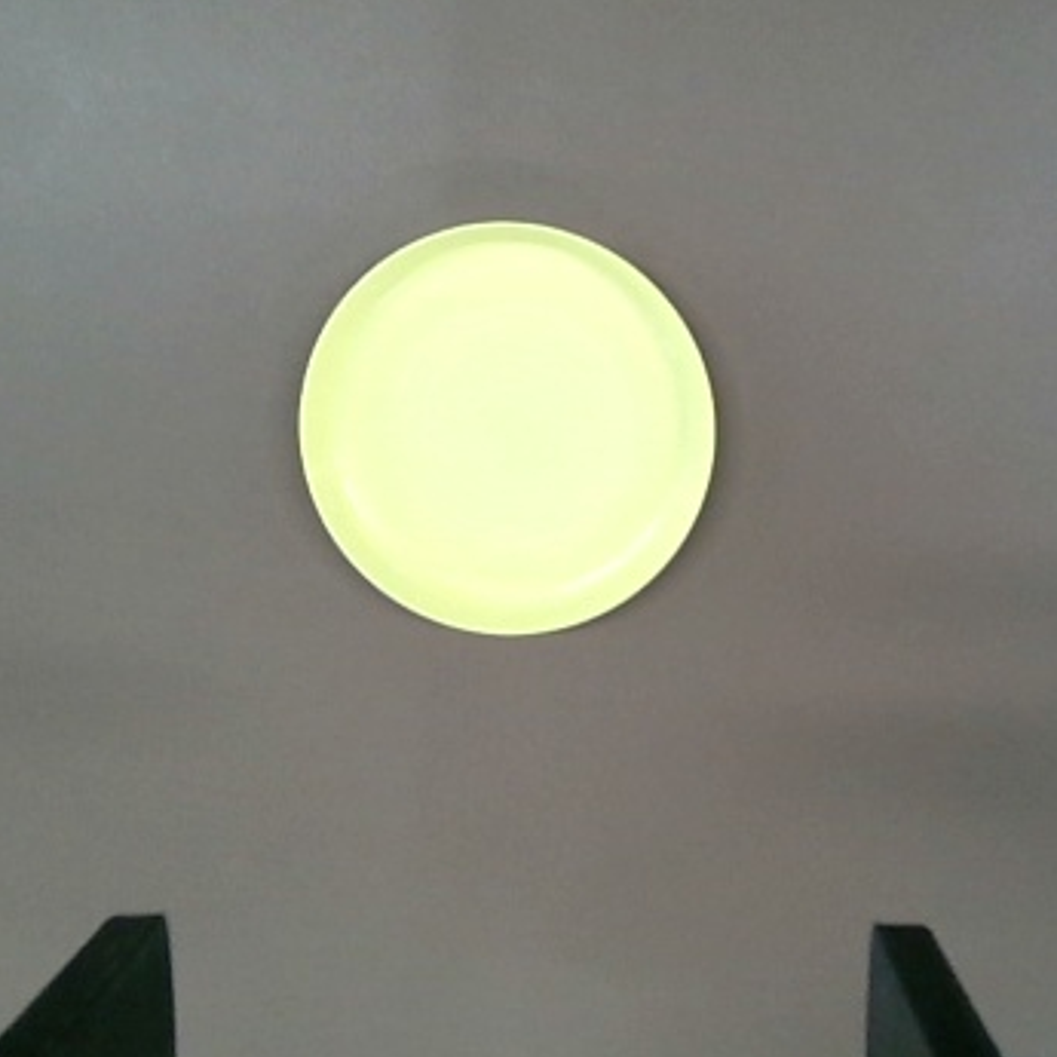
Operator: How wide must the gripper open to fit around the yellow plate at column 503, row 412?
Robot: About 7.2 inches.
